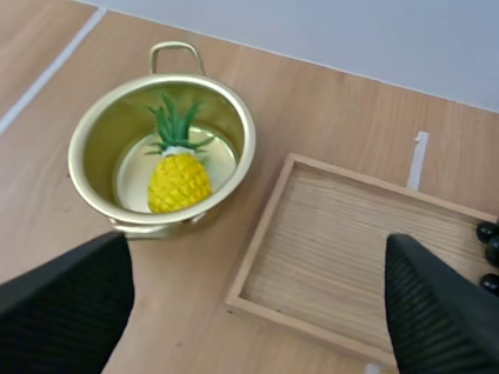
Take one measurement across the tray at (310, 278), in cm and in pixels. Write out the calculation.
Real span ≈ 15.8 cm
Edges: (334, 347), (394, 186)
Span in pixels = √((394 − 334)² + (347 − 186)²) = 172 px
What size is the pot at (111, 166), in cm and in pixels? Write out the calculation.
Real span ≈ 16.1 cm
Edges: (98, 210), (227, 87)
Span in pixels = √((227 − 98)² + (210 − 87)²) = 178 px
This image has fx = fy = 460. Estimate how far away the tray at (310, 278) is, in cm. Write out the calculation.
Depth = focal length × real span ÷ span in pixels = 460 × 15.8 ÷ 172 = 42.3 cm
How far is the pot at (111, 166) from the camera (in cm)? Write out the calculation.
Depth = focal length × real span ÷ span in pixels = 460 × 16.1 ÷ 178 = 41.6 cm
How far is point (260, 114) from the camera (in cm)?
52.2
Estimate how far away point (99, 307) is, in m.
0.099
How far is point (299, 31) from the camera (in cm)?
53.7
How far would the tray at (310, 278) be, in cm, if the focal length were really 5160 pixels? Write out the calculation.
Depth = focal length × real span ÷ span in pixels = 5160 × 15.8 ÷ 172 = 474.0 cm
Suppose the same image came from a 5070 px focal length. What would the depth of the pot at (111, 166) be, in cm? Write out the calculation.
Depth = focal length × real span ÷ span in pixels = 5070 × 16.1 ÷ 178 = 458.6 cm
